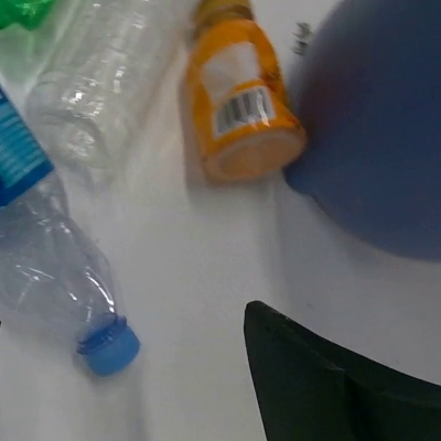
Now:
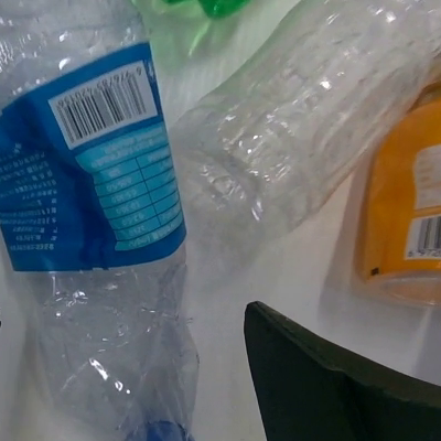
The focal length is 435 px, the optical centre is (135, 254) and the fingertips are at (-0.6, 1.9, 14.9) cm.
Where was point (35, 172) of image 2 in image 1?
out of view
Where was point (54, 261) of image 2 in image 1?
out of view
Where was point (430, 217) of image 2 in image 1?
[219, 107]
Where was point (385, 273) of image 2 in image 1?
[210, 157]
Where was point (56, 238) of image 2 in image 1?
out of view
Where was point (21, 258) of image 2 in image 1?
out of view
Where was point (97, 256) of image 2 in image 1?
out of view
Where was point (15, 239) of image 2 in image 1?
out of view
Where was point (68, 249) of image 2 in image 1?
out of view
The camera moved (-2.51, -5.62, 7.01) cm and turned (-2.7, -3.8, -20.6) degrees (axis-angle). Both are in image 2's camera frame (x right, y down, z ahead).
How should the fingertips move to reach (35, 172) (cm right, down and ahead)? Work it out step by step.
In image 1: out of view, so can't triangulate
Depth by eye ≈ 14.0 cm
Right of the camera = (x - centre x) * depth / focal length = (35 - 135) * 14.0 / 435 = -3.2 cm
Down from the camera = (y - centre y) * depth / focal length = (172 - 254) * 14.0 / 435 = -2.6 cm
Offset = (right, down, depth) - fingertips = (-3.2, -2.6, 14.0) - (-0.6, 1.9, 14.9) = (-2.6, -4.5, -0.9) cm
If I closed now, would that point be between the fingertips? no
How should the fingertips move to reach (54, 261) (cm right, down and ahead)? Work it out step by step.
In image 1: out of view, so can't triangulate
Depth by eye ≈ 15.1 cm
Right of the camera = (x - centre x) * depth / focal length = (54 - 135) * 15.1 / 435 = -2.8 cm
Down from the camera = (y - centre y) * depth / focal length = (261 - 254) * 15.1 / 435 = 0.2 cm
Offset = (right, down, depth) - fingertips = (-2.8, 0.2, 15.1) - (-0.6, 1.9, 14.9) = (-2.2, -1.7, 0.2) cm
If I closed now, would that point be between the fingertips? maybe
